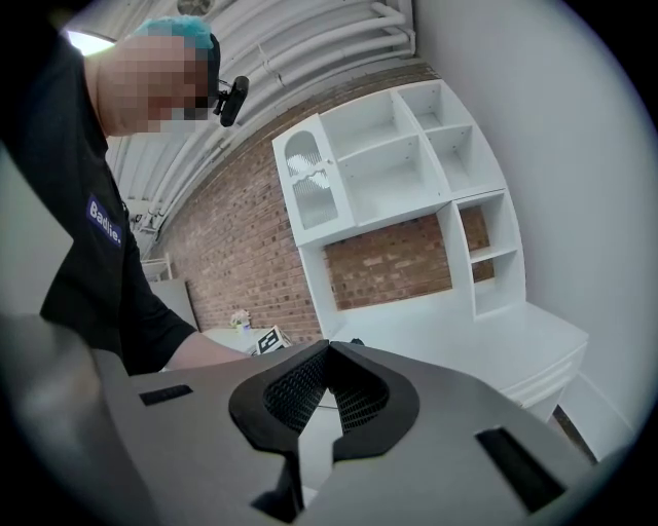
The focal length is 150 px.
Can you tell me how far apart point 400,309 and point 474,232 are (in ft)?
2.077

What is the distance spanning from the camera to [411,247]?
2.785ft

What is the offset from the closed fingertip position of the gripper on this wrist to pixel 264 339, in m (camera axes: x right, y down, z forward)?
(-0.141, 0.122, 0.203)

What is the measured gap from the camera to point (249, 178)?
3.996ft

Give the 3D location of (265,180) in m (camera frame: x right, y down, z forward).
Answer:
(-0.546, -0.674, 1.156)

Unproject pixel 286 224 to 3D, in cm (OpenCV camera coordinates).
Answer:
(-33.7, -27.4, 112.2)

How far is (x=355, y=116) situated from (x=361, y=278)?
96.4cm

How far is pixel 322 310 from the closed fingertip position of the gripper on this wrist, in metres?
0.696

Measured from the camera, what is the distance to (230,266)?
54.13 inches

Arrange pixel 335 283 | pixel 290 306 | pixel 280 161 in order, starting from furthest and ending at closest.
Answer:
pixel 290 306 → pixel 335 283 → pixel 280 161

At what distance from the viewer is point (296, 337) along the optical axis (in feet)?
3.901

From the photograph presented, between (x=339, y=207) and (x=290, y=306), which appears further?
(x=290, y=306)

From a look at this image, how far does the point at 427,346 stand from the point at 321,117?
116.2cm

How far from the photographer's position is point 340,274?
3.281 ft

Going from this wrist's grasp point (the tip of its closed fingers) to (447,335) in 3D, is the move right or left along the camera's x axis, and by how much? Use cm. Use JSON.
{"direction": "right", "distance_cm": 46.6}

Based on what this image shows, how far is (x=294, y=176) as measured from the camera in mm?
699

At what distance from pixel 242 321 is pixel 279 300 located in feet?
1.138

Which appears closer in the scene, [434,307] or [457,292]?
[457,292]

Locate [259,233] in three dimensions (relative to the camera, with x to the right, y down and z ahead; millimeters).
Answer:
(-597, -228, 1217)

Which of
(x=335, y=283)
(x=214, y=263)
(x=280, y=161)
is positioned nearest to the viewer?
(x=280, y=161)

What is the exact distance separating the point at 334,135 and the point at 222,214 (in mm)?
1298

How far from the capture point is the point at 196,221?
1.560m

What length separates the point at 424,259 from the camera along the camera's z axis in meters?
0.832

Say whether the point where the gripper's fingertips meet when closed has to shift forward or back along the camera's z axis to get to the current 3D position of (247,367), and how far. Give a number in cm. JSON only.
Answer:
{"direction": "back", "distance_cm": 3.6}

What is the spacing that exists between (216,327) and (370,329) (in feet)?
6.181

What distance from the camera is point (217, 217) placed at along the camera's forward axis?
1.402m

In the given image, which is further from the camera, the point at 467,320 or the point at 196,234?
the point at 196,234
